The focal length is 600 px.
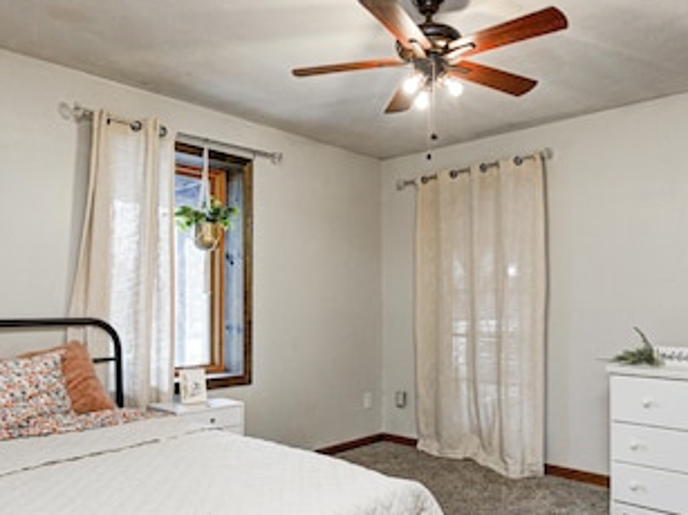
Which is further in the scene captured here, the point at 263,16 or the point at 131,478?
the point at 263,16

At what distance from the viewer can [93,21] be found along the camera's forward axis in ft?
9.15

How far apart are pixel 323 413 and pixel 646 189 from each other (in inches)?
108

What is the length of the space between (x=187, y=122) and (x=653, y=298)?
309 centimetres

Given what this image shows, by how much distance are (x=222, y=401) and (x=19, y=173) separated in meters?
1.57

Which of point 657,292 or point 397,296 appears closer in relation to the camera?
point 657,292

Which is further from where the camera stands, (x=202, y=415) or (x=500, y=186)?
(x=500, y=186)

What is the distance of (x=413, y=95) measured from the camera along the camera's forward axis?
8.66ft

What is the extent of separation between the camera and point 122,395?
3238 mm

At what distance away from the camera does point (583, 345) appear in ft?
12.8

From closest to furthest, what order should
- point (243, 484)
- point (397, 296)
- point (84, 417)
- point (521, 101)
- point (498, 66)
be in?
1. point (243, 484)
2. point (84, 417)
3. point (498, 66)
4. point (521, 101)
5. point (397, 296)

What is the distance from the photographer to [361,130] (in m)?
4.35

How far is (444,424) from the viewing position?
4.46 metres

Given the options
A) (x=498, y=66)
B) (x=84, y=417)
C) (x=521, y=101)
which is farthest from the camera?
(x=521, y=101)

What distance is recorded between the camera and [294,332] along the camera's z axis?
173 inches

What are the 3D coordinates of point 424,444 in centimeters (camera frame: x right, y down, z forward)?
(64, 148, 458)

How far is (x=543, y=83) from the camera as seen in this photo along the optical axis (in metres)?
3.43

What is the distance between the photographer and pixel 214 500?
1.59m

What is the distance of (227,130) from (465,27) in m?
1.85

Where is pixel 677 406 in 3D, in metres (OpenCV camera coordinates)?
(1.73, 0.77, 2.97)

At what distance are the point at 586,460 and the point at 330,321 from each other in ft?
6.81

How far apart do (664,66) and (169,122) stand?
2803mm

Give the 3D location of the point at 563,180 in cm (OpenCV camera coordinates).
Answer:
(150, -51, 407)
